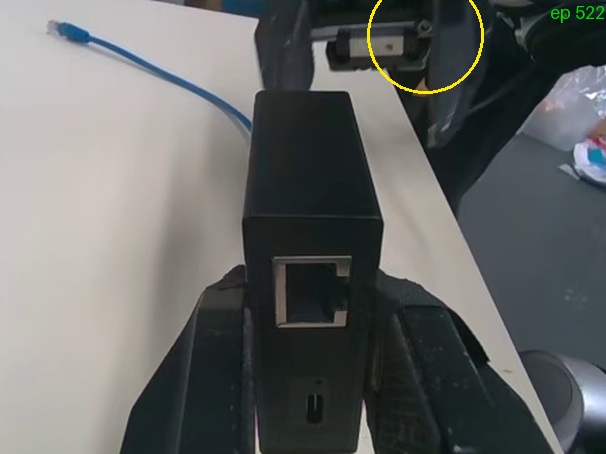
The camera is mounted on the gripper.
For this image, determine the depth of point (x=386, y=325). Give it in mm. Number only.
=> 80
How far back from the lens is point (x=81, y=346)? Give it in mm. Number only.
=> 203
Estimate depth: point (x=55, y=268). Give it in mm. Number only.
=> 232
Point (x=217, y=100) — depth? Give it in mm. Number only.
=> 400
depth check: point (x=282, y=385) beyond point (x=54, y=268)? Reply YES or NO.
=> NO.
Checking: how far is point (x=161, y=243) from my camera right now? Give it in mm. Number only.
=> 264
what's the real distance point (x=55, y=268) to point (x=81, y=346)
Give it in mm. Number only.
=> 47
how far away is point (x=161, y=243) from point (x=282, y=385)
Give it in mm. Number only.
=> 187
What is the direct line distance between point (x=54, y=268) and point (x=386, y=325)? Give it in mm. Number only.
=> 196
